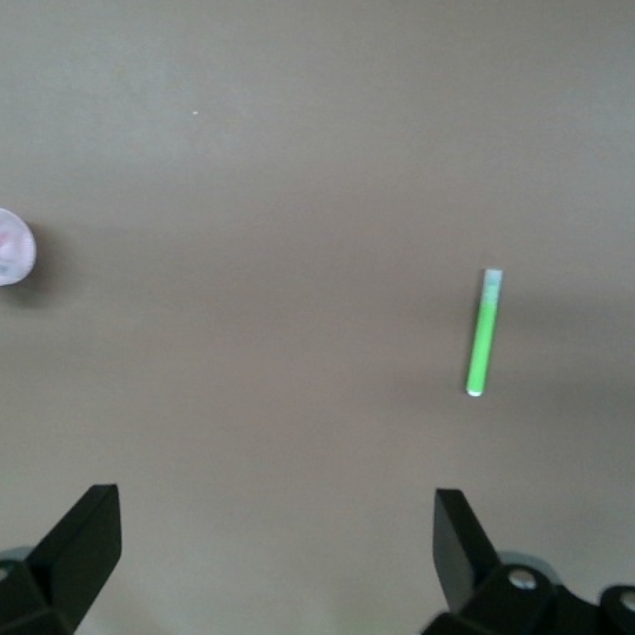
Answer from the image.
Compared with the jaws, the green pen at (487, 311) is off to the right.
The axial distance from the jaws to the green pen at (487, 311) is 14.6 in.
